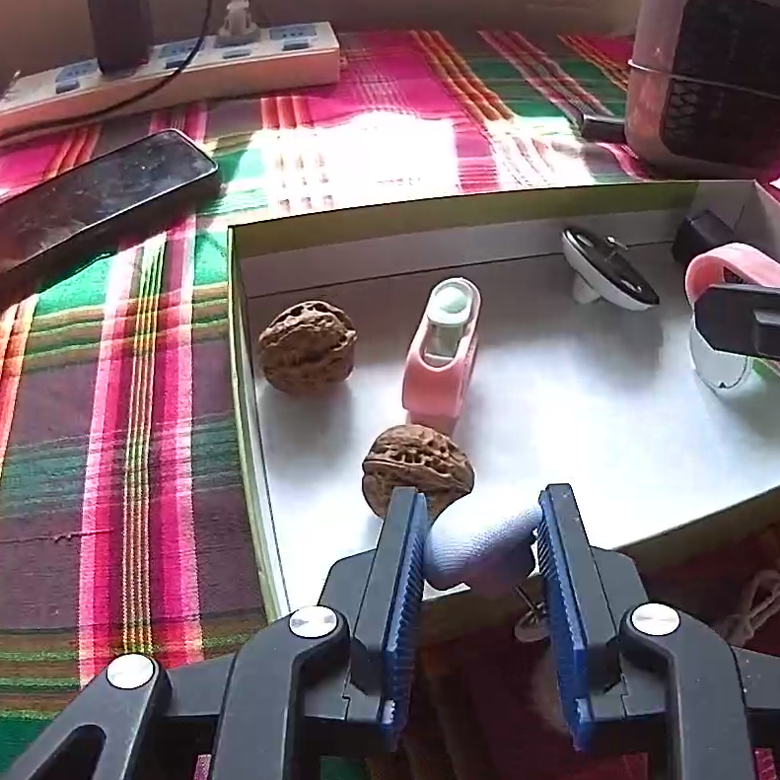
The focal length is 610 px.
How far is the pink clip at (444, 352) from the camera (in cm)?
18.8
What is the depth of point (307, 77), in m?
0.370
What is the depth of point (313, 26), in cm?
40.2
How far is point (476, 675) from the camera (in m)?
0.143
